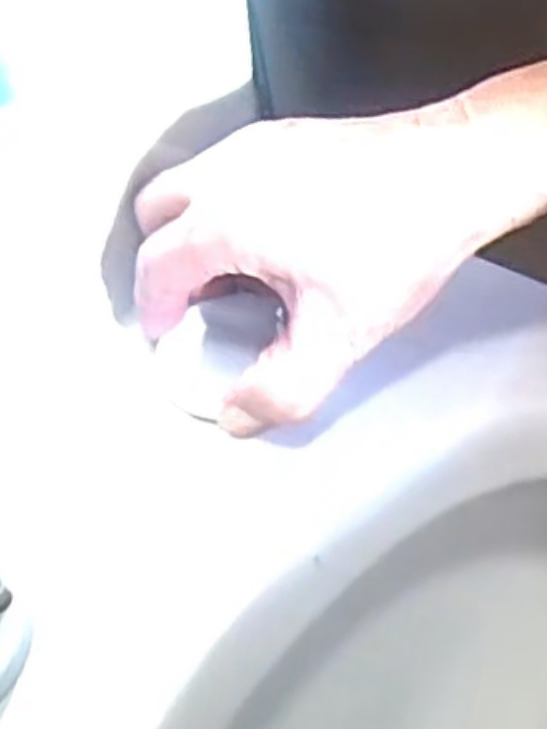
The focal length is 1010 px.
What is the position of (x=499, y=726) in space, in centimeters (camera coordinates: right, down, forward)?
(9.6, 15.3, 44.4)

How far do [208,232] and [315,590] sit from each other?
124 millimetres

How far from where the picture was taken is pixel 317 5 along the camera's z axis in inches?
28.33

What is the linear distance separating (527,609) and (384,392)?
5.24 inches

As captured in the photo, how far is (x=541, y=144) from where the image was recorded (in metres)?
0.319

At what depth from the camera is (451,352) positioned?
38.7cm

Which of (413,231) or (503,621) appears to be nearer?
(413,231)

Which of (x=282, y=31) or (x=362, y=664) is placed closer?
(x=362, y=664)

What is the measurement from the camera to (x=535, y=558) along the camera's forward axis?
0.441 meters

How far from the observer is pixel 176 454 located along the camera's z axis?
0.371 m

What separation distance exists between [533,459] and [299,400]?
0.092 metres

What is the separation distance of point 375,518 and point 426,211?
10.5 centimetres

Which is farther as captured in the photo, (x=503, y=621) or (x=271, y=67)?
(x=271, y=67)

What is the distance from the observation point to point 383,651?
1.493 feet

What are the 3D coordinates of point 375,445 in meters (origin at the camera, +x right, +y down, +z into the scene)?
(0.036, 0.028, 0.361)

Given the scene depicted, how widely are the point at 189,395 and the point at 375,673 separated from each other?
6.36 inches

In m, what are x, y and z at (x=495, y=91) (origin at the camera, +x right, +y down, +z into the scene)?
(0.075, -0.092, 0.335)

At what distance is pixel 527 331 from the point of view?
39.2 cm

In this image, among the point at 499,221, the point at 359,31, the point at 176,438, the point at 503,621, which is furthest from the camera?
the point at 359,31

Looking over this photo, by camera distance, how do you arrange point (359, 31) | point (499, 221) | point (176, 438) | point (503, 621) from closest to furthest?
1. point (499, 221)
2. point (176, 438)
3. point (503, 621)
4. point (359, 31)

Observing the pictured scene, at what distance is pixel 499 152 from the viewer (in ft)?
1.058

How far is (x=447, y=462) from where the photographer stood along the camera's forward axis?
35.9 centimetres

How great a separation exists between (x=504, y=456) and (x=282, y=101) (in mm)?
471
